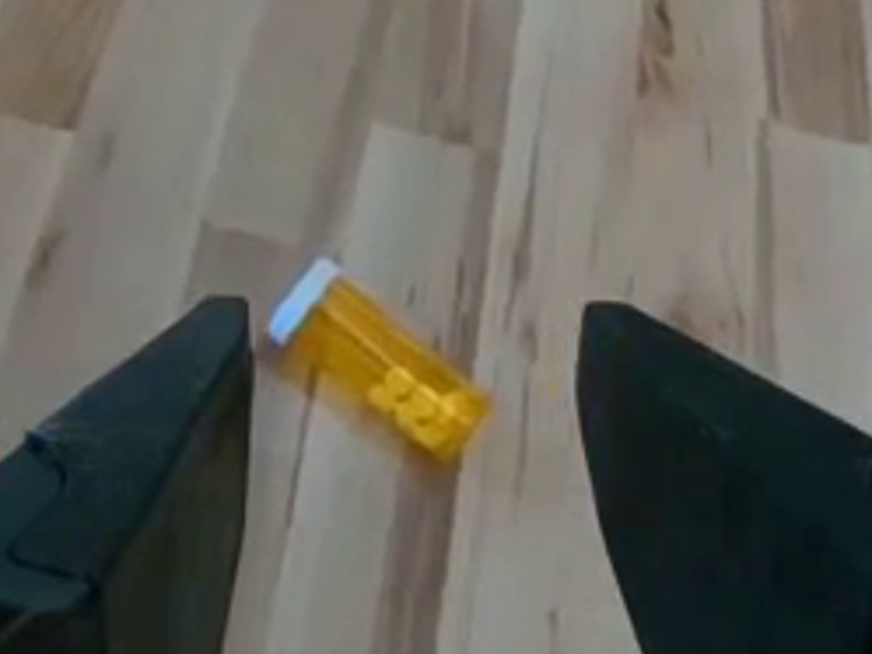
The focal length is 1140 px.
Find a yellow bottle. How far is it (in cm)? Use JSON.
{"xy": [337, 330], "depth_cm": 31.4}
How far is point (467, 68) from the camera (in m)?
0.383
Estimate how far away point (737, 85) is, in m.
0.401
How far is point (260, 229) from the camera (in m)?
0.342
